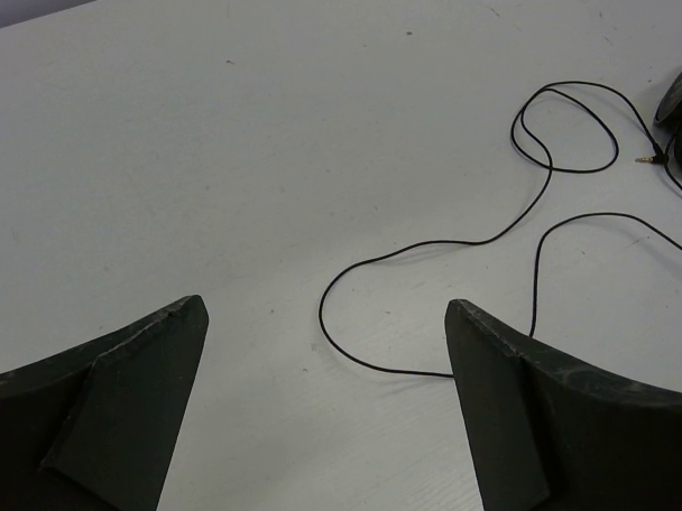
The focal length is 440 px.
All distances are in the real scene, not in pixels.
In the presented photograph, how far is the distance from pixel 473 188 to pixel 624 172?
0.151 m

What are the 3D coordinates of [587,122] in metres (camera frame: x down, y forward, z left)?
(-0.137, 0.451, -0.253)

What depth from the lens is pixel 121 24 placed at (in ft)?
1.659

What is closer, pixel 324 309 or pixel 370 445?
pixel 370 445

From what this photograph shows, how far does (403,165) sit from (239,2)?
29.9 centimetres

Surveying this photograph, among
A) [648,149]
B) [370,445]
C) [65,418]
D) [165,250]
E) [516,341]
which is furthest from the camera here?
[648,149]

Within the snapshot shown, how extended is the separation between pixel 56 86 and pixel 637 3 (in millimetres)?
678

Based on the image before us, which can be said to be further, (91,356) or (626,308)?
(626,308)

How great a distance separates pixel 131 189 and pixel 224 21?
24.1 centimetres

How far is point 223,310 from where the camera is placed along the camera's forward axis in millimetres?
360

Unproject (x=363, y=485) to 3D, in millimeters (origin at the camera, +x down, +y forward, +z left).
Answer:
(161, 306, -16)

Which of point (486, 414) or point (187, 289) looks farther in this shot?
point (187, 289)

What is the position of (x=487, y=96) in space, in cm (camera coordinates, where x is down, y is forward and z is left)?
(-16.8, 46.4, -15.5)

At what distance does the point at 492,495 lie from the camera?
4.10 inches

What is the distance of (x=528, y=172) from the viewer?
1.388 ft

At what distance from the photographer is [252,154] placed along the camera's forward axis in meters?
0.428

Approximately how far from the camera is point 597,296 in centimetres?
36.9

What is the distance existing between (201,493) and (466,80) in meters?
0.458

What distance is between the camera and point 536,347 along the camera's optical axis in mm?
98

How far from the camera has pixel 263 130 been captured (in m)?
0.441

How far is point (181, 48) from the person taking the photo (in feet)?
1.606

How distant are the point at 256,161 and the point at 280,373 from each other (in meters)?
0.203

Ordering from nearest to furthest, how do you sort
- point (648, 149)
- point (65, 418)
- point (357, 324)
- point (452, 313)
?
point (65, 418) → point (452, 313) → point (357, 324) → point (648, 149)
